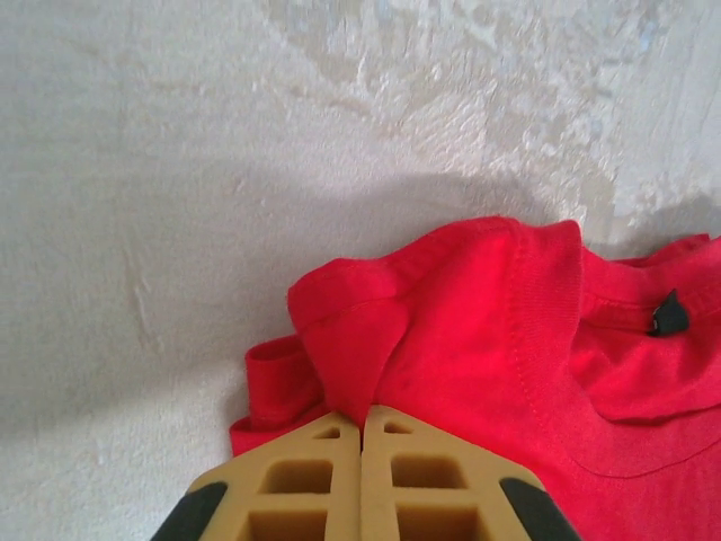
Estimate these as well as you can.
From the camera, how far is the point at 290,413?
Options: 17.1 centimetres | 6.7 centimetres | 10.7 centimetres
10.7 centimetres
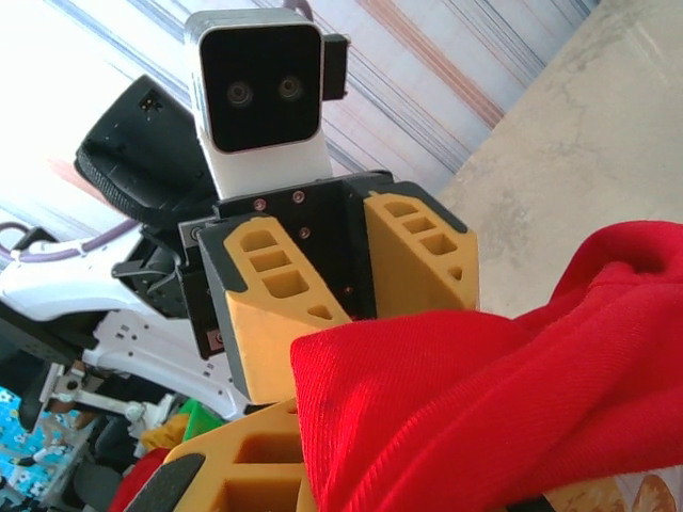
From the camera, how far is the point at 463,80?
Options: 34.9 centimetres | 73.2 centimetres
73.2 centimetres
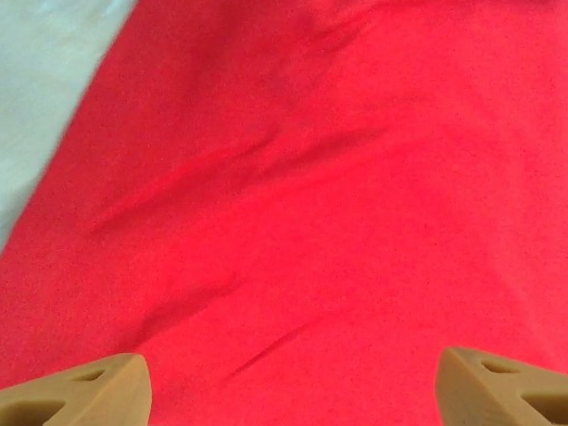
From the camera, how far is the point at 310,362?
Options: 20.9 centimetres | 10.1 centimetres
20.9 centimetres
